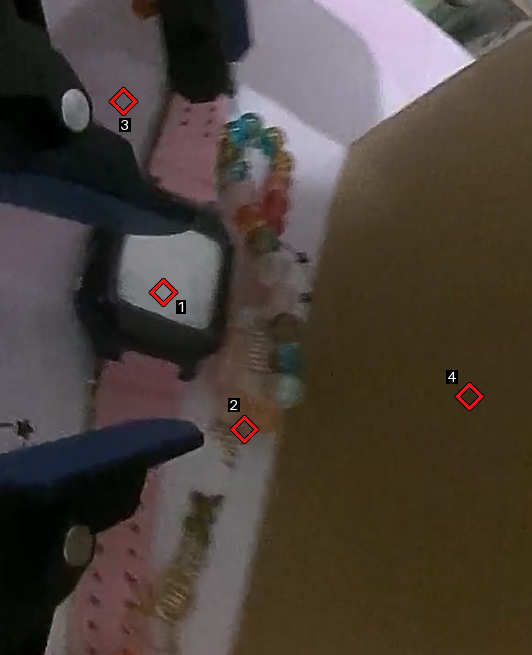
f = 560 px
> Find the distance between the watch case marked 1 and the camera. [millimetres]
around 131 mm
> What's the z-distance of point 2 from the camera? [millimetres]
around 148 mm
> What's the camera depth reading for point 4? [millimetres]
around 99 mm
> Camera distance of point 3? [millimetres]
around 158 mm
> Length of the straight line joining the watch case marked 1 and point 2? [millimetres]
around 44 mm
